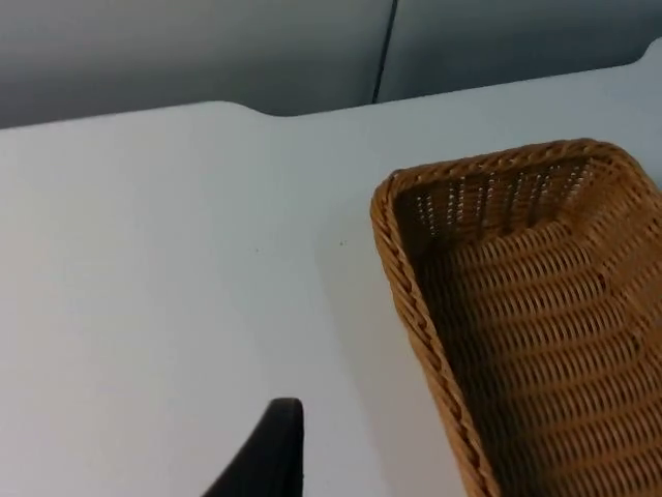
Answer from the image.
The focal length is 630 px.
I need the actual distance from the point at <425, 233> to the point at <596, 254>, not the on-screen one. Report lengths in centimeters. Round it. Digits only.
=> 12
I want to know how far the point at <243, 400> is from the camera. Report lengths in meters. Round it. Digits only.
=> 0.38
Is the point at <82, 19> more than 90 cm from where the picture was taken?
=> No
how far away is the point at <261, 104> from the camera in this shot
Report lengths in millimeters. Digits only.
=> 591
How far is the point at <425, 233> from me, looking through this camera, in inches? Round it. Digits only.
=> 17
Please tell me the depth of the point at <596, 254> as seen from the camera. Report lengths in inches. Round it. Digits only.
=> 18
